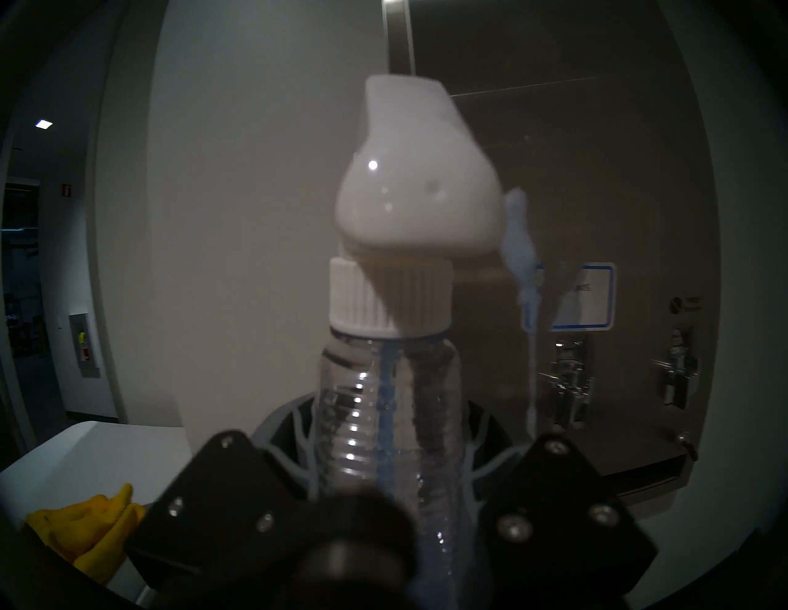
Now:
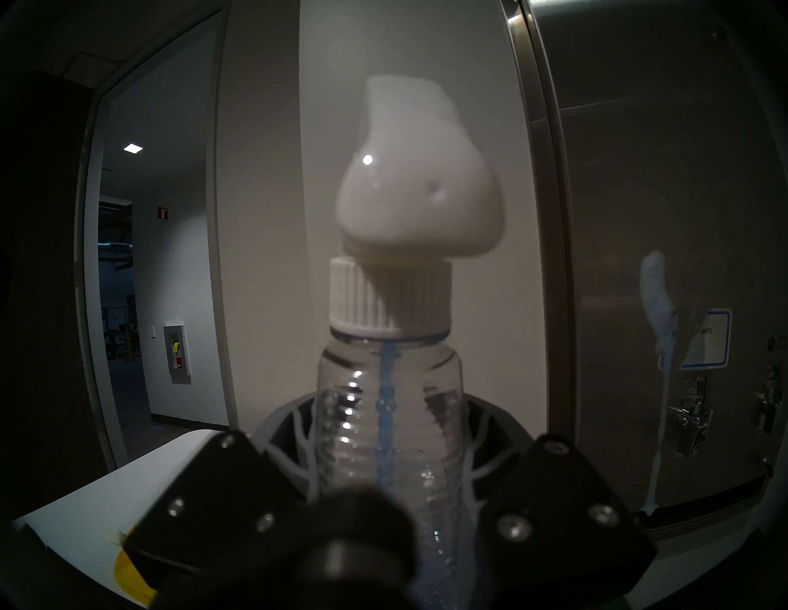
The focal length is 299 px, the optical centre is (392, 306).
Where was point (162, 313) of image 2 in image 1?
[66, 301]
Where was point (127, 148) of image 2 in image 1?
[39, 124]
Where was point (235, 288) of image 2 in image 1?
[111, 263]
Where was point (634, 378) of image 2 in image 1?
[494, 339]
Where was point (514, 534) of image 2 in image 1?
on the gripper
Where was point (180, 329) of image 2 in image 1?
[85, 317]
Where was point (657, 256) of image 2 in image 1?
[519, 202]
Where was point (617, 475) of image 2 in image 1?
hidden
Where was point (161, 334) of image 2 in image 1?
[67, 324]
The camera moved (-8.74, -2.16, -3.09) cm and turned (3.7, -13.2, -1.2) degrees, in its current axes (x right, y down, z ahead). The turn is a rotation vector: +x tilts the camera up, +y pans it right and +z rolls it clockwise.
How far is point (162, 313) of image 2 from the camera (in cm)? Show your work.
In image 1: (66, 301)
Lens distortion: too large to triangulate
Depth ≈ 300.0 cm
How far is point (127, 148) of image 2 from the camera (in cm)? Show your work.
In image 1: (39, 124)
Lens distortion: too large to triangulate
Depth ≈ 205.2 cm
